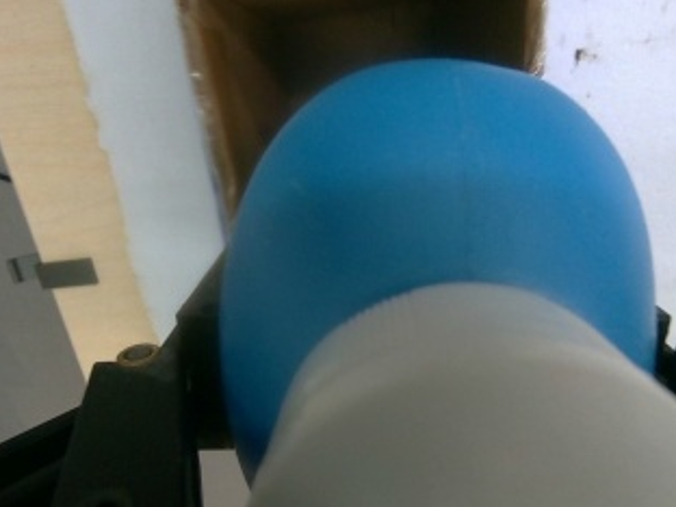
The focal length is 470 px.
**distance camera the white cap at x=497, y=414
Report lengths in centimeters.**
4.8 cm.

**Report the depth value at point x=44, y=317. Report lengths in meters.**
1.052 m.

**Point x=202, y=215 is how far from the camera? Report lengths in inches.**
12.6 in.

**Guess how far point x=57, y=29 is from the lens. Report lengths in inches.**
11.4 in.

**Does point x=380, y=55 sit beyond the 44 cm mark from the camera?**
Nope.

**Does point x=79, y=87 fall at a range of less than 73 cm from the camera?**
Yep.

